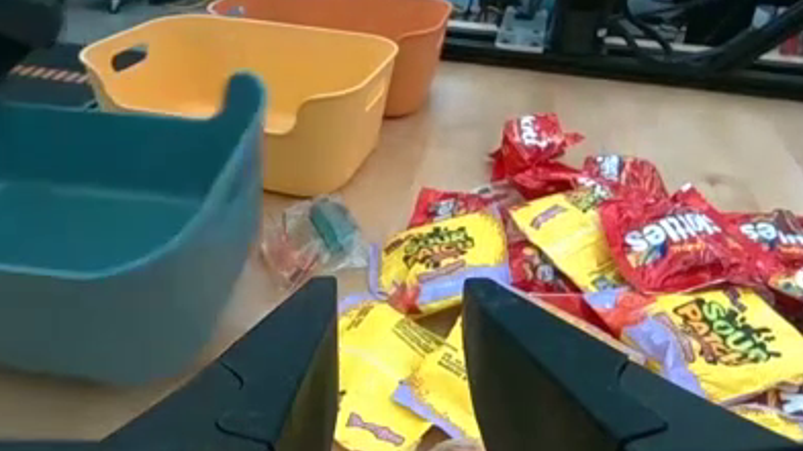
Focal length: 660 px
If someone looks at this photo as it is, which side, right or left, should they search for the teal bin @ [25, 243]?
Left.

If the camera had to face the red sweet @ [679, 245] squarely, which way would it rotate, left or right?
Right.

To get the red sweet sliding toward the candy @ [452, 249], which side of it do I hit, right or left, camera view?
Right.

Where, left or right, would the teal bin @ [25, 243] be in a left-right mirrored copy of the picture?
Right.

